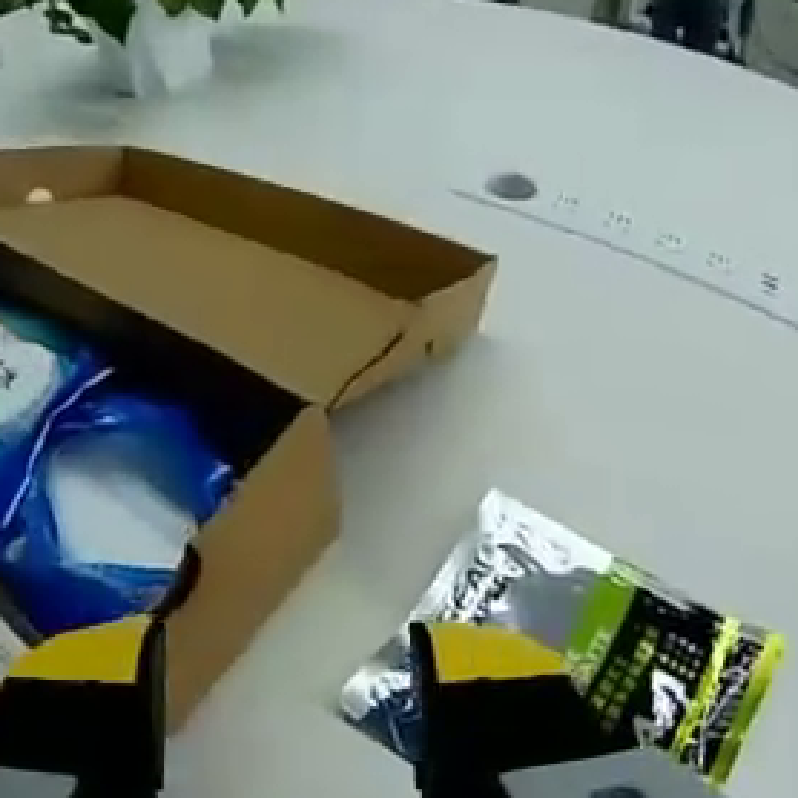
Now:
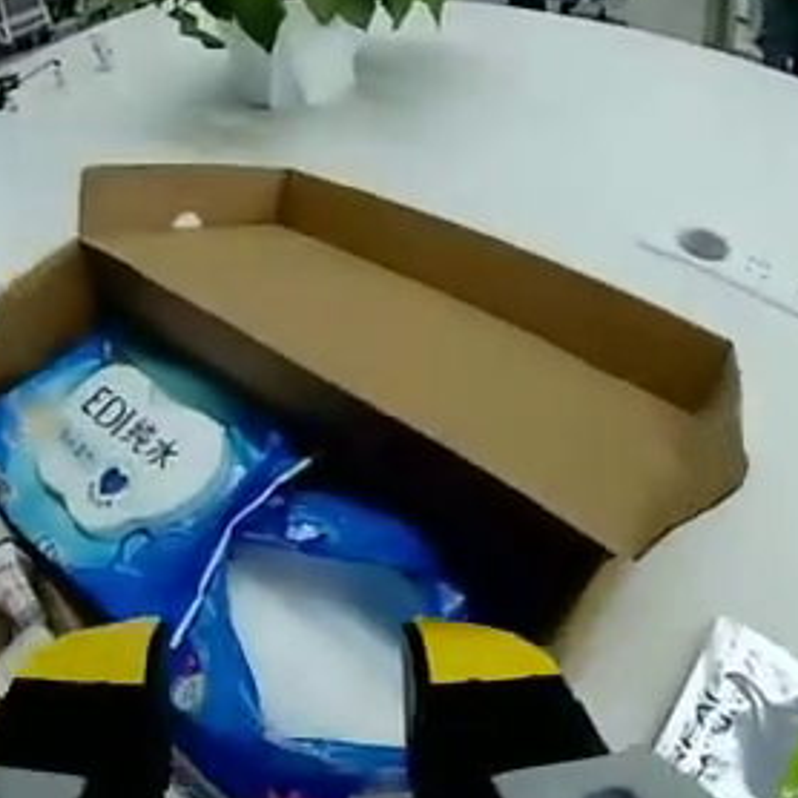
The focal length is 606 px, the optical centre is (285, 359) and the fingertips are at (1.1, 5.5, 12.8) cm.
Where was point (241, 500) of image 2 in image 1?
[58, 401]
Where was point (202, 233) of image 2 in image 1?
[52, 205]
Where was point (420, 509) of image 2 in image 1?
[185, 392]
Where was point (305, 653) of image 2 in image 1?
[92, 504]
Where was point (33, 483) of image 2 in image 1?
out of view
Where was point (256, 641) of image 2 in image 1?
[60, 501]
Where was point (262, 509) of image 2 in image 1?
[73, 406]
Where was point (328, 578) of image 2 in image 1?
[114, 449]
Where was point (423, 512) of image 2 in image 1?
[187, 395]
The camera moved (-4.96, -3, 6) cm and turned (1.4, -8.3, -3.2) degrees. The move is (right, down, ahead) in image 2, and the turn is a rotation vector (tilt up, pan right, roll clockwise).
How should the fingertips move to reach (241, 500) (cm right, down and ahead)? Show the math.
In image 1: (58, 401)
Lens distortion: small
Without the rotation = (58, 401) rotated by (-1.4, 8.3, 3.2) degrees = (151, 404)
Parallax in y = 404 - 500 = -96 px
Pixels from centre = 404 - 359 = 45 px
Depth = (focal length * move down - pixels from centre * move ahead) / parallax = (606 * (-3) - 45 * 6) / (-96) = (-1818 - 270) / (-96) = -2088 / (-96) = 21.8 cm
Right of the camera = (x - centre x) * depth / focal length = (241 - 285) * 21.8 / 606 = -1.6 cm
Down from the camera = (y - centre y) * depth / focal length = (500 - 359) * 21.8 / 606 = 5.1 cm
From the fingertips = (right, down, depth) - fingertips = (-1.6, 5.1, 21.8) - (1.1, 5.5, 12.8) = (-2.7, -0.4, 9.0) cm
Is that point where the fingertips would close? no
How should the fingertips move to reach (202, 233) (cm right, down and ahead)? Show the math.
In image 1: (52, 205)
Lens distortion: too large to triangulate
Depth by eye ≈ 35.2 cm
Right of the camera ≈ -5.0 cm
Down from the camera ≈ -7.4 cm
From the fingertips = (right, down, depth) - fingertips = (-5.0, -7.4, 35.2) - (1.1, 5.5, 12.8) = (-6.1, -12.9, 22.4) cm
Is that point where the fingertips would close? no
